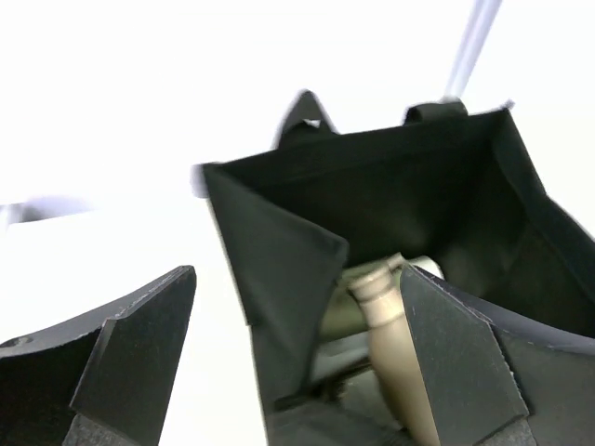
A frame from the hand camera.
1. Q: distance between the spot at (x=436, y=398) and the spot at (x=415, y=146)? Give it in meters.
About 0.210 m, straight-line.
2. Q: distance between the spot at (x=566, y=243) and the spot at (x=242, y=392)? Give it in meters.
About 0.365 m, straight-line.
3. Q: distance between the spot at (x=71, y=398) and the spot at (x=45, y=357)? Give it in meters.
About 0.013 m, straight-line.
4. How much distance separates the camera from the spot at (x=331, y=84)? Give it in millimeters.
546 mm from the camera.
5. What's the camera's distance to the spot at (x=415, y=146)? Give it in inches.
Looks like 11.1 in.
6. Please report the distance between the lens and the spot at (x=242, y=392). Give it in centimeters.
The spot at (x=242, y=392) sits about 43.3 cm away.
